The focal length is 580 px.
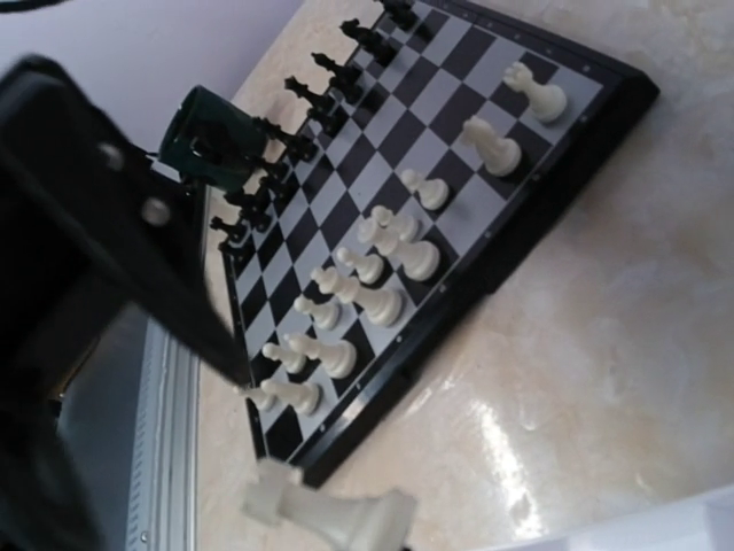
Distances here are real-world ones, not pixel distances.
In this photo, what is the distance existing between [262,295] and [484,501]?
0.239 meters

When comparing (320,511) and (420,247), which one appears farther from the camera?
(420,247)

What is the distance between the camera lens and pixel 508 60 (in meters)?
0.288

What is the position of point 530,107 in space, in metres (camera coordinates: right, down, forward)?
(0.078, -0.078, 0.259)

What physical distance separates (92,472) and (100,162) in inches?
25.04

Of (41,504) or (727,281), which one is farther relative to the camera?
(727,281)

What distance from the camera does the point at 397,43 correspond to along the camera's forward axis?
40.0cm

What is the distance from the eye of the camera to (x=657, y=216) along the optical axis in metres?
0.204

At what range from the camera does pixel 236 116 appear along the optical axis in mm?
568

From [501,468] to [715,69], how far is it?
0.586ft

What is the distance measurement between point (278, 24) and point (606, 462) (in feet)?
2.482

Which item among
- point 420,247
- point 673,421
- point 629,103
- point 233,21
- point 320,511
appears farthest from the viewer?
point 233,21

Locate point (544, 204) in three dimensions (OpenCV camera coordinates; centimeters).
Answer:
(7.6, -2.9, 23.6)

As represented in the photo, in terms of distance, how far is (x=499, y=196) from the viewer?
25.4 cm

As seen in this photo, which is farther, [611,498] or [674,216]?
[674,216]

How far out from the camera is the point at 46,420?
147 millimetres

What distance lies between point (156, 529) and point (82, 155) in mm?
406

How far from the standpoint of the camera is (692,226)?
19.1 cm

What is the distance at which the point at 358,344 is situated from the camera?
0.294m

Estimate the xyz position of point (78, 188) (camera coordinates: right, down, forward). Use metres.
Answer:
(-0.058, -0.018, 0.112)

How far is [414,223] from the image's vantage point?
292 mm

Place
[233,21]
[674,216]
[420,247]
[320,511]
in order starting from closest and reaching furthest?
[320,511]
[674,216]
[420,247]
[233,21]

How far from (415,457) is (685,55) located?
0.209m
